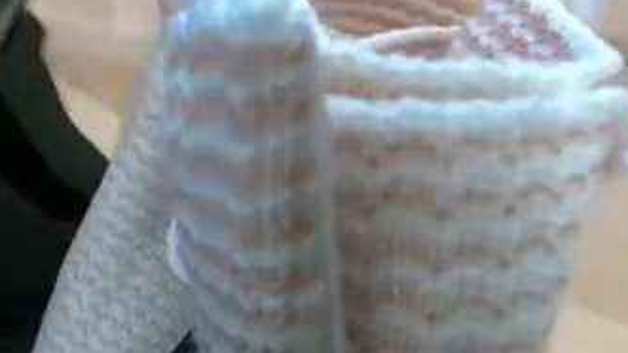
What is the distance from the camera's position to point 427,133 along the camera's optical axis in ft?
0.191

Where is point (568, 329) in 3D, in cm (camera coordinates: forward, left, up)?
(25.1, -9.8, -6.0)

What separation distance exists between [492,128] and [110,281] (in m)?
0.081

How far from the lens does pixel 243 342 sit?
59 millimetres

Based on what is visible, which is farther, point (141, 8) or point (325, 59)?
point (141, 8)

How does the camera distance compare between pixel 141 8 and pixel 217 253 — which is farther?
pixel 141 8

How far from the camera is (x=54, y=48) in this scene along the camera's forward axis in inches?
12.38

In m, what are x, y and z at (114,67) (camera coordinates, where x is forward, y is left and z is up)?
(0.303, 0.101, 0.055)

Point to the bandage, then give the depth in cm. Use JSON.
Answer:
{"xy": [414, 228], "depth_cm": 5.9}

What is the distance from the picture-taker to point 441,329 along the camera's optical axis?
0.201 ft

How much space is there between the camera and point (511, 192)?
0.060 m

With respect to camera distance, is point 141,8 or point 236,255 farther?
point 141,8

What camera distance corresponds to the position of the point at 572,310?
0.248 m

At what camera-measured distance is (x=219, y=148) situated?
0.054 metres

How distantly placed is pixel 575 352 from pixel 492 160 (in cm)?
22.2

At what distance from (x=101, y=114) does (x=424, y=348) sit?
0.284m

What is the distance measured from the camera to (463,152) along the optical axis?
5.9 centimetres
